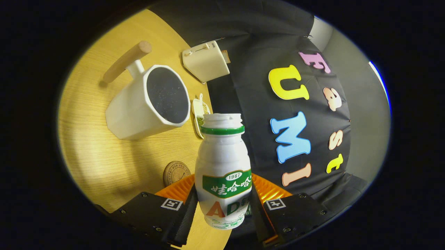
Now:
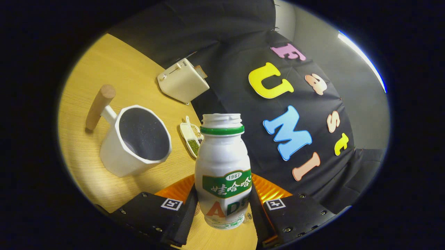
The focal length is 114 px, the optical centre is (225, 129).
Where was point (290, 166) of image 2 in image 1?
[283, 170]
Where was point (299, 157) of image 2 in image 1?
[293, 164]
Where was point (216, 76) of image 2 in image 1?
[238, 65]
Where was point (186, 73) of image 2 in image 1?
[212, 54]
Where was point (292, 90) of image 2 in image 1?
[307, 97]
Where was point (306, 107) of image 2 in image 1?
[315, 118]
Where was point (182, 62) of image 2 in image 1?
[211, 43]
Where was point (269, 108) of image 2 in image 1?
[280, 108]
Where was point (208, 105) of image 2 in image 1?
[222, 89]
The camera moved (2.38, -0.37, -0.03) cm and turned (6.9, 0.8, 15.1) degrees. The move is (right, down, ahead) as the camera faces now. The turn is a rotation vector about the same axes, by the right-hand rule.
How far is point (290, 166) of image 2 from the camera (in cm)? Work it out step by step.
Match in image 1: (283, 170)
Lens distortion: too large to triangulate
Depth by eye ≈ 71.0 cm
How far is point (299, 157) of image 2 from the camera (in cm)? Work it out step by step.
Match in image 1: (293, 164)
Lens distortion: too large to triangulate
Depth by eye ≈ 70.8 cm
